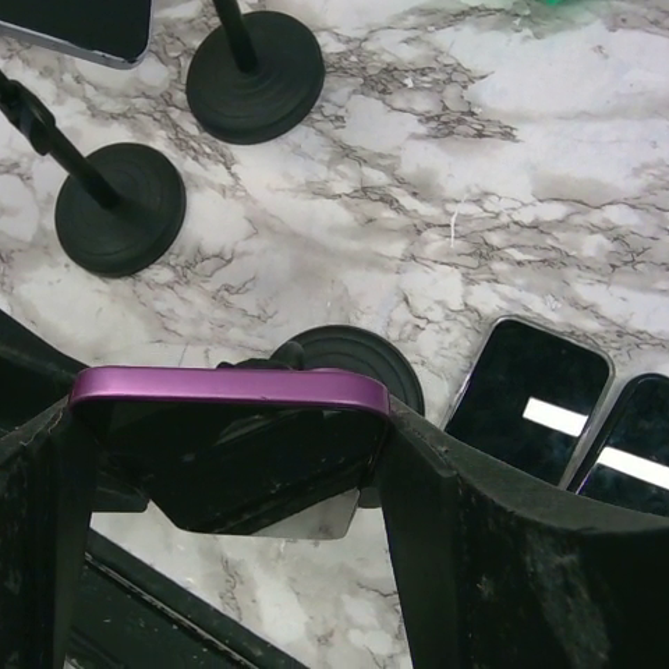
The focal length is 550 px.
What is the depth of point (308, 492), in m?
0.153
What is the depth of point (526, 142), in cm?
37.2
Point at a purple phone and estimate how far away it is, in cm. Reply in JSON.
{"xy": [236, 449], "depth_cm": 13.0}
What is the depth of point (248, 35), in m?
0.392
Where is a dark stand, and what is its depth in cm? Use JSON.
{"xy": [255, 80], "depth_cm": 41.7}
